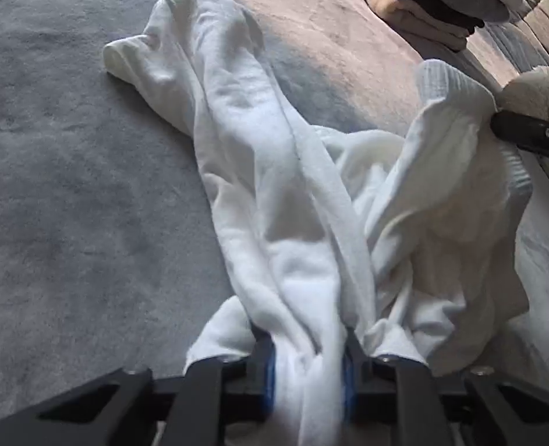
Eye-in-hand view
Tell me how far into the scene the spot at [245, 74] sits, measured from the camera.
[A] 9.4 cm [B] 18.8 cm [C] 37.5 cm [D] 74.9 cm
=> [B] 18.8 cm
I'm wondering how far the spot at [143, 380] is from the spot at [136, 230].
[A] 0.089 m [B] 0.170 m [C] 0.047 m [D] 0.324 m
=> [A] 0.089 m
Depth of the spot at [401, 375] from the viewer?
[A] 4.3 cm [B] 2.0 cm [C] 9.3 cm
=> [C] 9.3 cm
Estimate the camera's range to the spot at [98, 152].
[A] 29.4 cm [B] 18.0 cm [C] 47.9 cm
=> [B] 18.0 cm
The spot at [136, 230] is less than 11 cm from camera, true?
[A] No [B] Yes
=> [A] No
